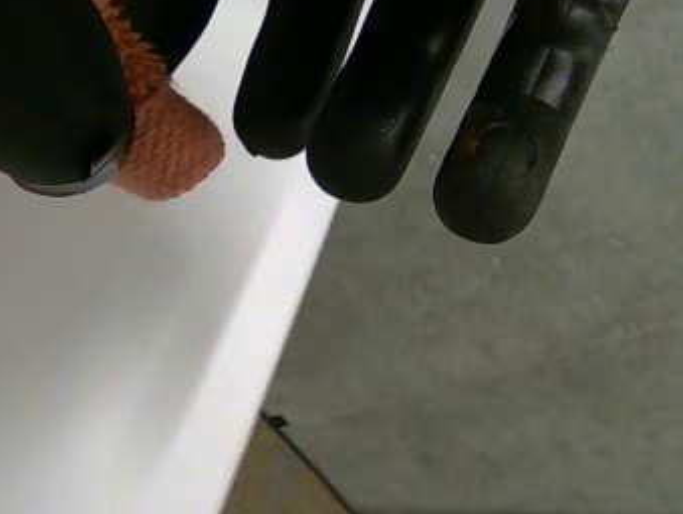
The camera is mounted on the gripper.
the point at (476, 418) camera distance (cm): 109.7
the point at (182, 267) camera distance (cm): 22.3
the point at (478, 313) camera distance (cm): 97.5
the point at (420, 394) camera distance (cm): 109.2
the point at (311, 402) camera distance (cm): 115.8
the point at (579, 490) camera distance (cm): 114.5
